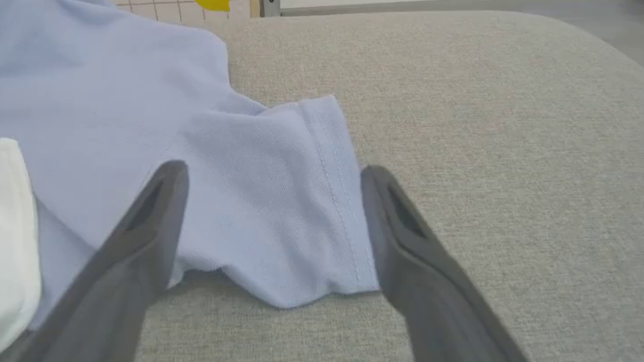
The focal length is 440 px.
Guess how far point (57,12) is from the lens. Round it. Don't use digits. thirty centimetres
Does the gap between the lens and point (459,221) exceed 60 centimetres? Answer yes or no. no
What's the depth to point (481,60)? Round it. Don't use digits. thirty-five centimetres
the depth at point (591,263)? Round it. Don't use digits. twenty-two centimetres
